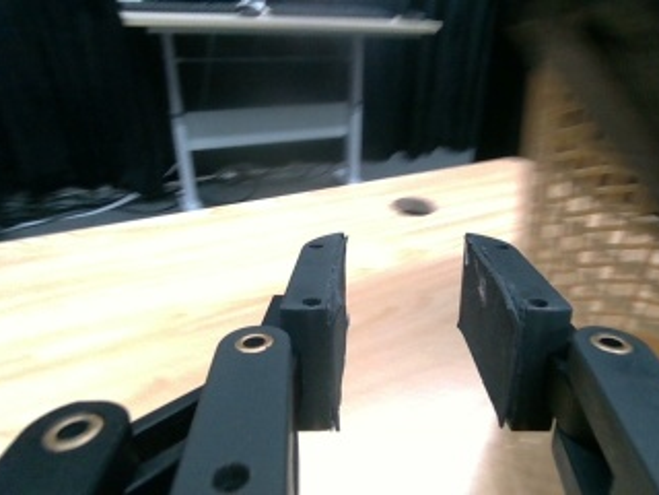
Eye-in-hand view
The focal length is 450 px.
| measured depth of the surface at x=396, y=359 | 31 cm |
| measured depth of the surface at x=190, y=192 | 180 cm |
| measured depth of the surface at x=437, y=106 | 229 cm |
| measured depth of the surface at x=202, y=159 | 208 cm |
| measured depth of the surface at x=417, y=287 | 38 cm |
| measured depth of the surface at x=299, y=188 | 202 cm |
